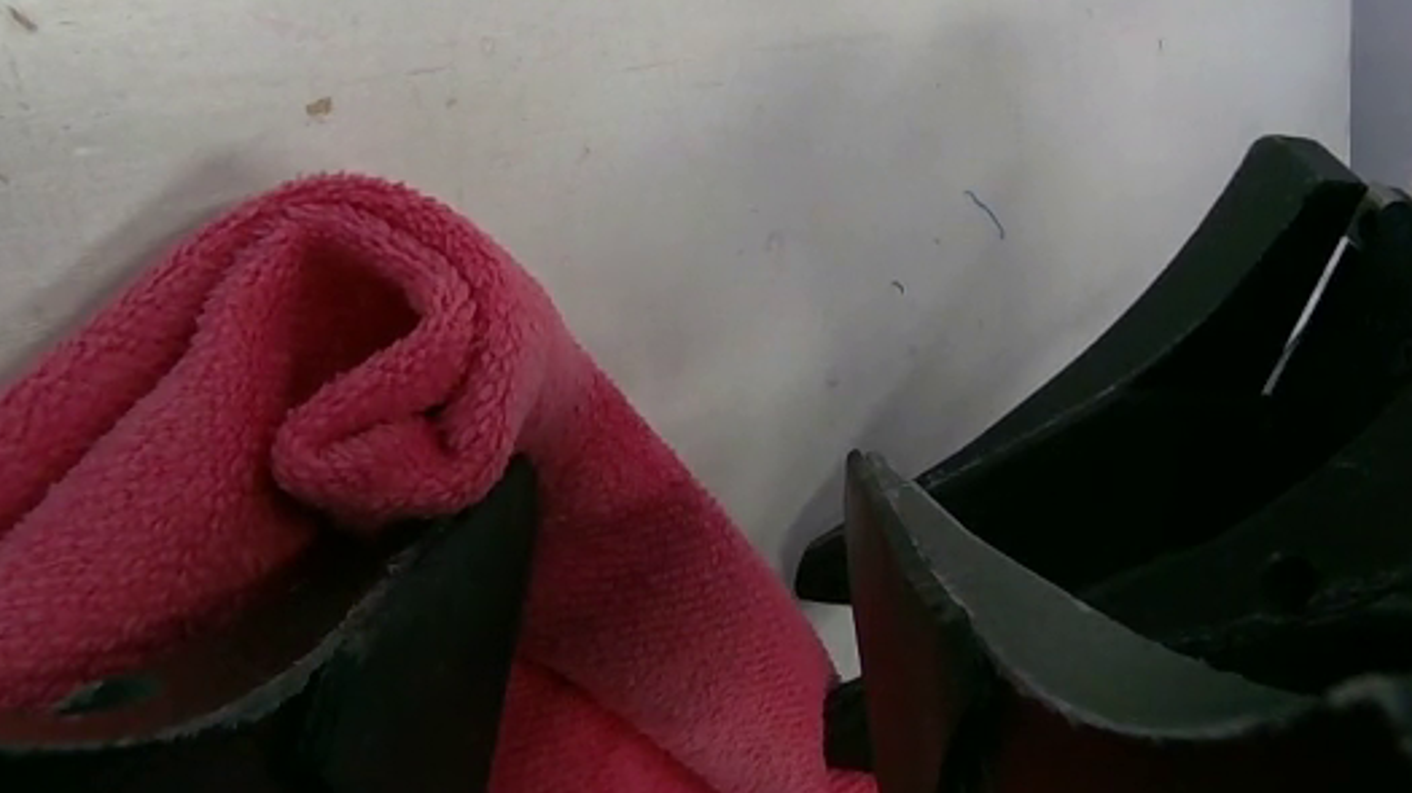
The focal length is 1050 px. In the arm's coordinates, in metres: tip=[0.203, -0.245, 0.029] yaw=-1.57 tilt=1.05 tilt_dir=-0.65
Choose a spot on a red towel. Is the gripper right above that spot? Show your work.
Red towel: at (340, 353)
Spot straight below the gripper: (661, 463)
Offset right in the picture ~ -0.047 m
Offset up in the picture ~ 0.020 m
Picture right, in the arm's axes = (cos(yaw), sin(yaw)) = (cos(-1.57), sin(-1.57)) = (0.001, -1.000)
Picture up, in the arm's axes = (-sin(yaw), cos(yaw)) = (1.000, 0.001)
Move = offset right * picture right + offset up * picture up = -0.047 * (0.001, -1.000) + 0.020 * (1.000, 0.001) = (0.020, 0.047) m
Target = tip + move = (0.203, -0.245) + (0.020, 0.047) = (0.223, -0.198) m
Length of the move = sqrt(0.020**2 + 0.047**2) = 0.051 m
Lined up (within 0.02 m)? 0.051 >= 0.02, so no
